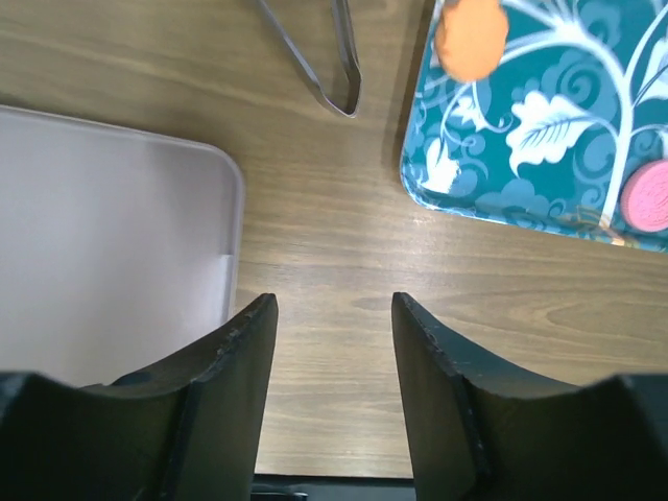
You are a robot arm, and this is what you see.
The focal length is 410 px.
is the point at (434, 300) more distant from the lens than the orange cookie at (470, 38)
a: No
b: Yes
b

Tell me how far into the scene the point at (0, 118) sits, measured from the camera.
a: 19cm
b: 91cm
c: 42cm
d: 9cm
a

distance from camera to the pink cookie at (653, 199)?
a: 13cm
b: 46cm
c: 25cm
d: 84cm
c

